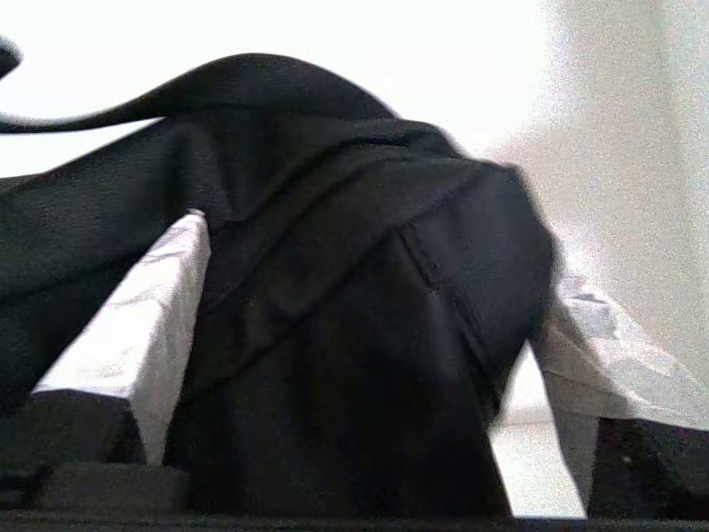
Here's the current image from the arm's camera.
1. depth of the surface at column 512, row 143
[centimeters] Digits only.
40
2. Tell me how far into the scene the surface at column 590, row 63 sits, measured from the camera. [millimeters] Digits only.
386
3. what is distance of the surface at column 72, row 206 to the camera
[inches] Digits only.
5
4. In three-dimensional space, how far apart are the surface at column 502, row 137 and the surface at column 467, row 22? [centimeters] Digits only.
9
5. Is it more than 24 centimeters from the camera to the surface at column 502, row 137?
Yes
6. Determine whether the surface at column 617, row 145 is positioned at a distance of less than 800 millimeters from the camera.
Yes
